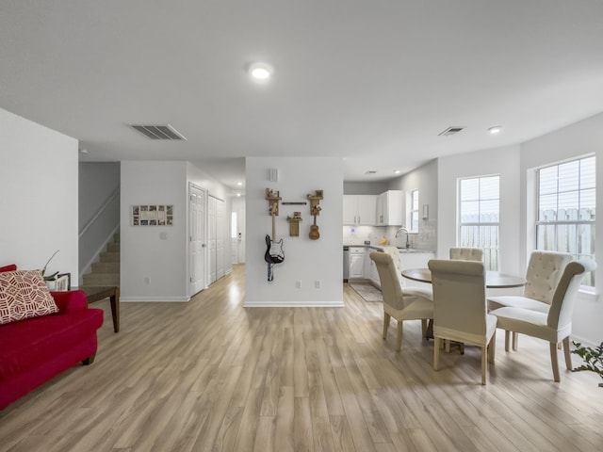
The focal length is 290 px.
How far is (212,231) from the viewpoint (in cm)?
673

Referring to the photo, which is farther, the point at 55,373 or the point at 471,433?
the point at 55,373

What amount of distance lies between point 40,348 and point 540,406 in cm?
369

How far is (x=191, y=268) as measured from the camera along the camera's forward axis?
539cm

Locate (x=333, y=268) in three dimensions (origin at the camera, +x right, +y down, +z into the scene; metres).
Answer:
(0.53, 0.72, 4.77)

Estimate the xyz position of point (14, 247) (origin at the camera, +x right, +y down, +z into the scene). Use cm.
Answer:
(-305, 23, 304)

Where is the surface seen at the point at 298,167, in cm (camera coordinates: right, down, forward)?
(-5, -98, 475)

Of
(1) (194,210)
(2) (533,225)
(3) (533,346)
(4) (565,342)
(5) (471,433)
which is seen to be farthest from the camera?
(1) (194,210)

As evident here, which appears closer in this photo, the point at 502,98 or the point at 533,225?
the point at 502,98

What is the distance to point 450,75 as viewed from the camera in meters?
2.24

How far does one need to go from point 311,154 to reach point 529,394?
12.5 ft

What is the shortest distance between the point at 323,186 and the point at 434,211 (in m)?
2.02

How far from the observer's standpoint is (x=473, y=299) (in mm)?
2404

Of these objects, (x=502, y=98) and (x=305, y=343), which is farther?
(x=305, y=343)

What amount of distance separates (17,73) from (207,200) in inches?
163

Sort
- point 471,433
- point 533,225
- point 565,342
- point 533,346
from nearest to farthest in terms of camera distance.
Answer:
point 471,433, point 565,342, point 533,346, point 533,225

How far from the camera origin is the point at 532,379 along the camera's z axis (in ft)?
8.02

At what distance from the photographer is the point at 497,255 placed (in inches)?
175

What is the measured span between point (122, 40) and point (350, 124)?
7.44ft

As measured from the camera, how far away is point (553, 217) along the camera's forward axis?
12.4ft

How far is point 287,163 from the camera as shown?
15.6ft

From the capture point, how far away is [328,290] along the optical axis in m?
4.77

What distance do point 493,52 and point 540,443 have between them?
8.19 feet
